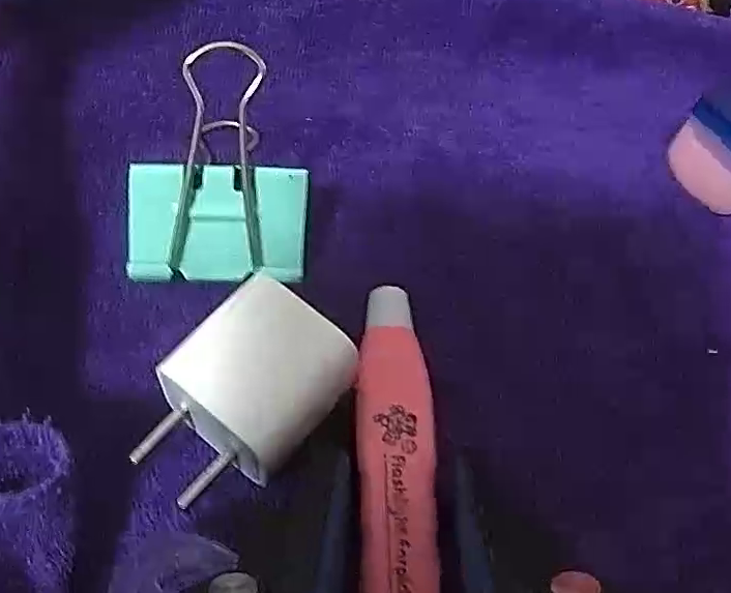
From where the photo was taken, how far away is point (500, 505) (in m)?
0.096

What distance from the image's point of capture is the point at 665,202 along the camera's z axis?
0.191 meters

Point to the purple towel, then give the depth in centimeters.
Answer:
(516, 230), 17.2 centimeters

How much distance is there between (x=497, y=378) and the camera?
148 mm

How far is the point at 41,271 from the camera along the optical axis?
12.8cm

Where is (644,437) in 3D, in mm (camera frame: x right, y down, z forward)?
(70, 35, 146)

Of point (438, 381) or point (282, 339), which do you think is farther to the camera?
point (438, 381)

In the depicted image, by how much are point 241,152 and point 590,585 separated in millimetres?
132

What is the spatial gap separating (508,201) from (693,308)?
64 millimetres

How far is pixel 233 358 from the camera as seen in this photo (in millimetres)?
112

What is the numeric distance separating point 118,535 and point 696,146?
19.7 cm

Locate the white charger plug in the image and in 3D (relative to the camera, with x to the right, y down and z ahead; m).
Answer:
[262,380], at (-0.018, 0.015, 0.111)

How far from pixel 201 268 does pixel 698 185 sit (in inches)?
6.25

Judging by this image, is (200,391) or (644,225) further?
(644,225)

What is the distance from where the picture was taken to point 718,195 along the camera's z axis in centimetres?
18.6

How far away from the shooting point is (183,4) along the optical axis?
0.538 feet

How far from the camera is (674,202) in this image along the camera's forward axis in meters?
0.192

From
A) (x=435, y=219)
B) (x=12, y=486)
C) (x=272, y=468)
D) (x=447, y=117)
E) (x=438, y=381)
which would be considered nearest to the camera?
(x=12, y=486)

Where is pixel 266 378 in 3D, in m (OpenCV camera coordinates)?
(-0.018, 0.015, 0.112)
